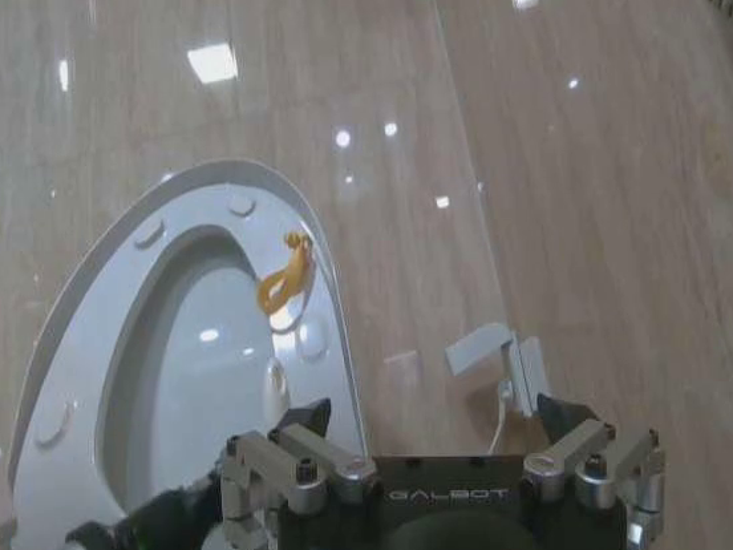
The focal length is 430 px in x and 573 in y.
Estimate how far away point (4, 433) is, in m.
0.793
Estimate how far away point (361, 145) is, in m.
0.970
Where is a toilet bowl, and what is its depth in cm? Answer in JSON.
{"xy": [160, 362], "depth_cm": 58.1}
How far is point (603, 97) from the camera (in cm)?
45.0
